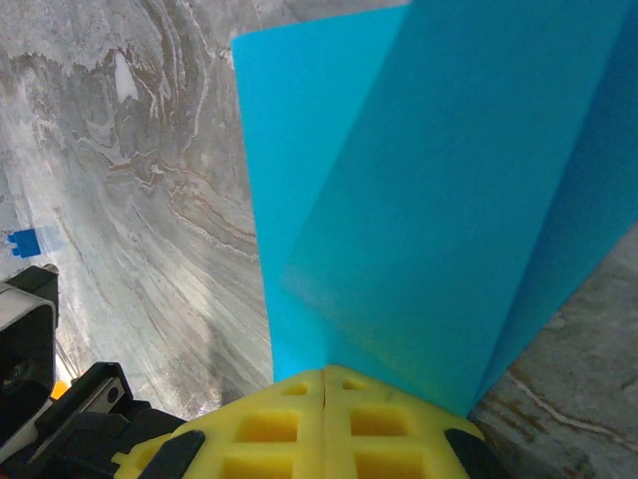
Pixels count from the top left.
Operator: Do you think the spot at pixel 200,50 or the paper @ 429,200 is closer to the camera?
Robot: I'd say the paper @ 429,200.
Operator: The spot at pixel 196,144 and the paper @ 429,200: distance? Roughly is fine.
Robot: 8cm or so.
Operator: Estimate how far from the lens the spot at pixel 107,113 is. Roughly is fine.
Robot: Its depth is about 17cm.
